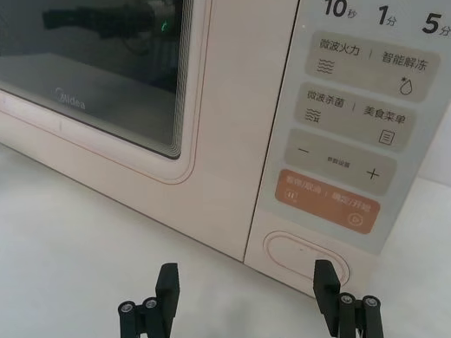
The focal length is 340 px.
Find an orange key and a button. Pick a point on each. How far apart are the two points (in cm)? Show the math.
Orange key: pixel (329, 205), depth ≈ 19.7 cm
Button: pixel (303, 256), depth ≈ 22.0 cm
Gap across the image ≈ 3.7 cm
Depth gap = 22.0 − 19.7 = 2.3 cm
Total distance = √(gap across the image² + depth gap²) = √(3.7² + 2.3²) = 4.4 cm
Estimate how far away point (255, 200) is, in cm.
22.1
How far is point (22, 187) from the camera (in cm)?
30.9
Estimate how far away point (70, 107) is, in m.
0.283
